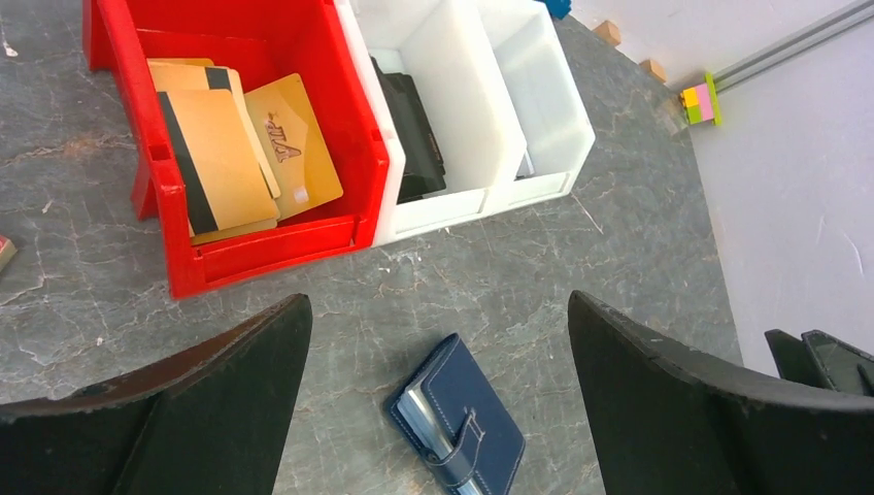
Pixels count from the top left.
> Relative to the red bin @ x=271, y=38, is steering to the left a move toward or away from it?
toward
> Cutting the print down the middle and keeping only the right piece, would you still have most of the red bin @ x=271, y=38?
no
